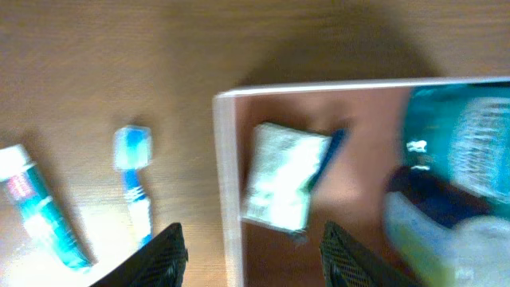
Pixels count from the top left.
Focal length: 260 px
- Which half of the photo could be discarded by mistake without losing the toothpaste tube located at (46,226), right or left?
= right
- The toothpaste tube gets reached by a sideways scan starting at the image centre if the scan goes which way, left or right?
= left
